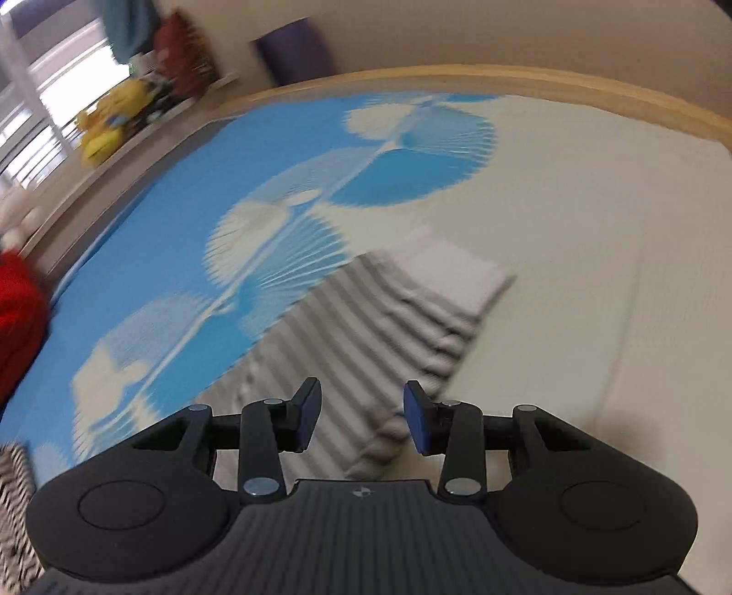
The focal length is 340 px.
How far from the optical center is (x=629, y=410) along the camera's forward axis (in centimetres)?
14.8

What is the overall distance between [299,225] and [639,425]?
1.186 ft

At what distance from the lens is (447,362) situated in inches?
8.23

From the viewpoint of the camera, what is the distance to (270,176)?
488 millimetres

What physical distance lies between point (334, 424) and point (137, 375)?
25.6cm

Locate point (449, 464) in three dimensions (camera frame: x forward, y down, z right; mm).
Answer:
(66, 33, 18)

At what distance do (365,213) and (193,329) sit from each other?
0.708 ft

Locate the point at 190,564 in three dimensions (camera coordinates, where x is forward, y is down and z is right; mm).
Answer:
(35, 38, -25)

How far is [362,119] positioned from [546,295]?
1.482ft

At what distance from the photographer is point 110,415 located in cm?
28.7

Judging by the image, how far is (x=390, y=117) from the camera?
1.589 ft

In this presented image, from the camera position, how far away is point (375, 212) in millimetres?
338

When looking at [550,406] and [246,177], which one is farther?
[246,177]

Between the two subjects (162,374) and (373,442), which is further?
(162,374)

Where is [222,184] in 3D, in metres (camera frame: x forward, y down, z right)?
(0.553, -0.222, -0.257)

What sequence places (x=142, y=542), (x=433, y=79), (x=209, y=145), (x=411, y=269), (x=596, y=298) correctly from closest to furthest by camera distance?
(x=142, y=542) < (x=596, y=298) < (x=411, y=269) < (x=433, y=79) < (x=209, y=145)

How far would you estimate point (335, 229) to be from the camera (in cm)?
34.3

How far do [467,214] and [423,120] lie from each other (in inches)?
9.80

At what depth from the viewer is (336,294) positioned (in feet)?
0.847

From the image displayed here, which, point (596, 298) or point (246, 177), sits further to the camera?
point (246, 177)

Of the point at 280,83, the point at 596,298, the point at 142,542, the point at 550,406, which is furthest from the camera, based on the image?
the point at 280,83

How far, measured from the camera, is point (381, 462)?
181 millimetres

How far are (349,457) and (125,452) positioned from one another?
0.147 metres
